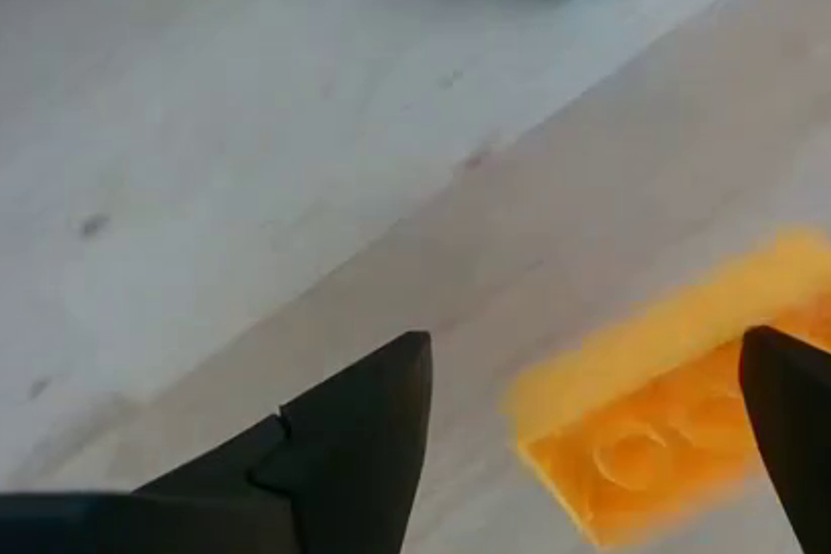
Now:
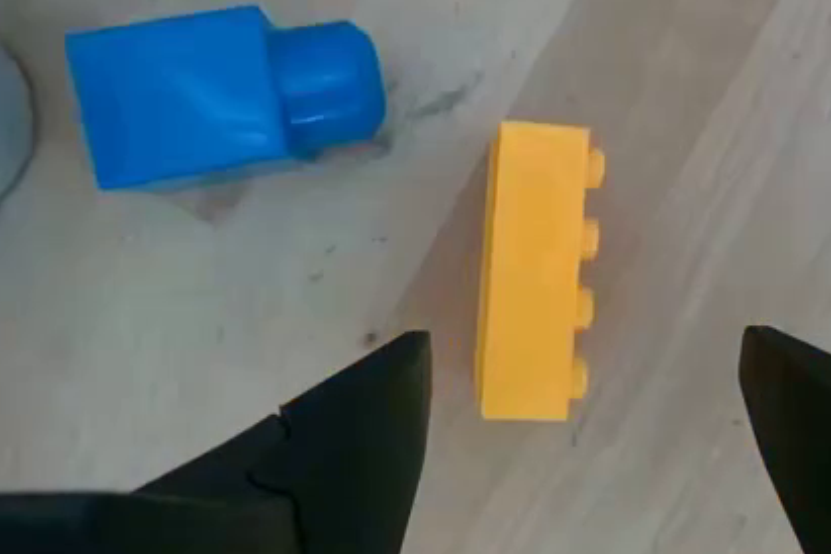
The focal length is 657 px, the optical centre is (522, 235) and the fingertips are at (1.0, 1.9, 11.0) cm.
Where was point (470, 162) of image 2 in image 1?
[641, 40]
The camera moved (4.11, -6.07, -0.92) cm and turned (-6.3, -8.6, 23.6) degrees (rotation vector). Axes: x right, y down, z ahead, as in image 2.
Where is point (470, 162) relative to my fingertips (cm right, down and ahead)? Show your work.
Match in image 1: (641, 40)
Lens distortion: small
Without the rotation = (641, 40) rotated by (6.3, 8.6, -23.6) degrees = (639, -102)
Parallax in y = -102 - 162 = -264 px
Pixels from centre = -102 - 235 = -337 px
Depth = (focal length * move down - pixels from centre * move ahead) / parallax = (657 * (-6.07) - (-337) * (-0.92)) / (-264) = (-3987.99 - 310.04) / (-264) = -4298.03 / (-264) = 16.3 cm
Right of the camera = (x - centre x) * depth / focal length = (470 - 522) * 16.3 / 657 = -1.3 cm
Down from the camera = (y - centre y) * depth / focal length = (162 - 235) * 16.3 / 657 = -1.8 cm
Offset = (right, down, depth) - fingertips = (-1.3, -1.8, 16.3) - (1.0, 1.9, 11.0) = (-2.3, -3.7, 5.3) cm
Between the fingers? no
